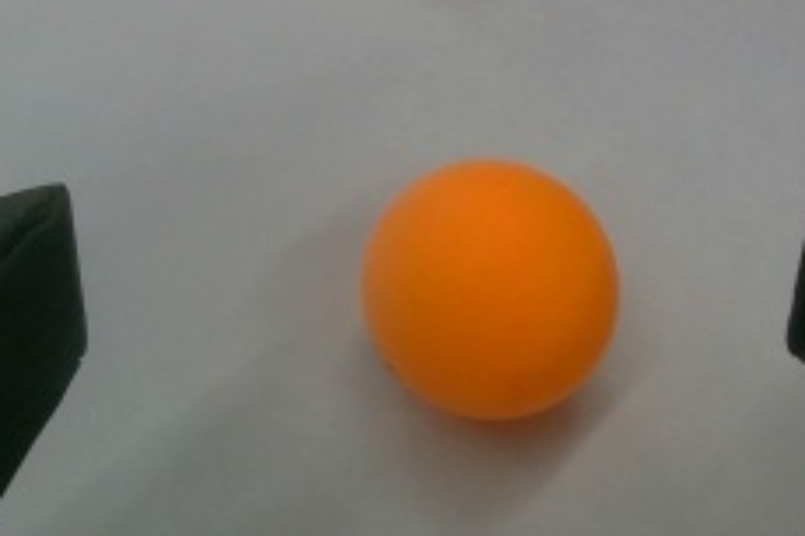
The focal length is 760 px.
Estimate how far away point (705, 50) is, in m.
0.196
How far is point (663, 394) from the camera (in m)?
0.135
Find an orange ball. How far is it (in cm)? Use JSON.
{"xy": [488, 278], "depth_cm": 10.5}
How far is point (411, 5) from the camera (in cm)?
19.9
